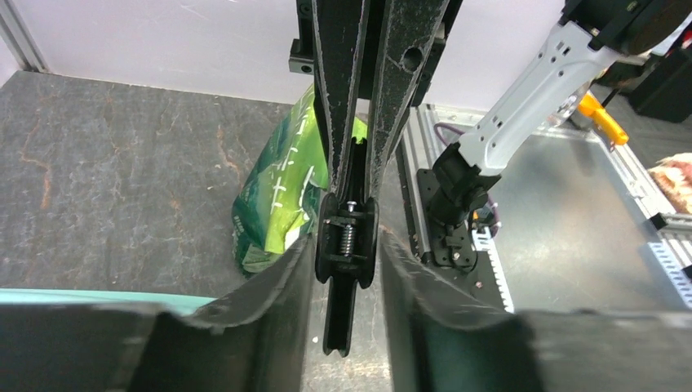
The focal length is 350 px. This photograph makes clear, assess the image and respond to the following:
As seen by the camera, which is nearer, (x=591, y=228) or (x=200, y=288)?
(x=200, y=288)

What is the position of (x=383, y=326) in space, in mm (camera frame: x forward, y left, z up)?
(65, -6, -24)

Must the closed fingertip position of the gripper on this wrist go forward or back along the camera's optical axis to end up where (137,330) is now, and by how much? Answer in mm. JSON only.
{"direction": "back", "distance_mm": 117}

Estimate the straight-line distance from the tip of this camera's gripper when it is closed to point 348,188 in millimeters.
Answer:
24

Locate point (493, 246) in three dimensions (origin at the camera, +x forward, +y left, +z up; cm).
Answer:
(59.9, -24.1, -8.4)

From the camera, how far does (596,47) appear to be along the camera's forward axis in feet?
1.175

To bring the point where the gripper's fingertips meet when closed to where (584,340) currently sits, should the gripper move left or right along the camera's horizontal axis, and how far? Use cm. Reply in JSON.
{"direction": "right", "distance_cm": 2.3}

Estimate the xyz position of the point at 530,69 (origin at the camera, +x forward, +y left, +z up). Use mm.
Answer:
(421, -216, 154)

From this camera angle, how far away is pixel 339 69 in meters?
0.141

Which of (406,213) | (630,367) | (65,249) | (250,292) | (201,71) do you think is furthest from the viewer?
(201,71)

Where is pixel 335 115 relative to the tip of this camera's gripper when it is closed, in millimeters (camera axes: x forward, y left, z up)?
(-2, 5, 53)

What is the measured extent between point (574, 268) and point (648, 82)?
268.9 cm

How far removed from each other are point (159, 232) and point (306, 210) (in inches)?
10.44

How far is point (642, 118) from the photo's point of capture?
244.4 centimetres

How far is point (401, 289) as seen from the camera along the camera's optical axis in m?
0.087

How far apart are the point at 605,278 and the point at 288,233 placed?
22.71 inches

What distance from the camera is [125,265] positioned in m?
0.463

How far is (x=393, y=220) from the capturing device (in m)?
0.596

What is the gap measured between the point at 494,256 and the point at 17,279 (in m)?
0.667

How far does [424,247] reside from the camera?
0.572 metres

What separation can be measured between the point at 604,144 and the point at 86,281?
1.064 metres

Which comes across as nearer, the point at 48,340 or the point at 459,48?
the point at 48,340

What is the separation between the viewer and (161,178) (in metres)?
0.555

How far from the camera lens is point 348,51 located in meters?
0.138

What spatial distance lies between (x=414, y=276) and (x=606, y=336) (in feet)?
0.217

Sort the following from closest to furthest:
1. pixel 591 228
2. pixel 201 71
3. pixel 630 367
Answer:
pixel 630 367, pixel 591 228, pixel 201 71

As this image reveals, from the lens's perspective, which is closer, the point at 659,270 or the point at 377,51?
the point at 377,51
